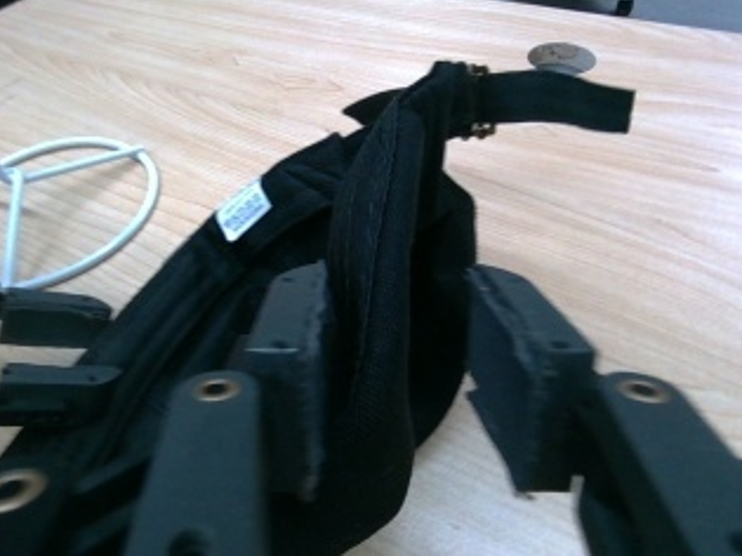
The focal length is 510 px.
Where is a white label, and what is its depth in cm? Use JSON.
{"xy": [241, 213], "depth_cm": 23.5}
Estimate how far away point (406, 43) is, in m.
0.422
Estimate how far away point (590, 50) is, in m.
0.394
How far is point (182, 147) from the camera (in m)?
0.348
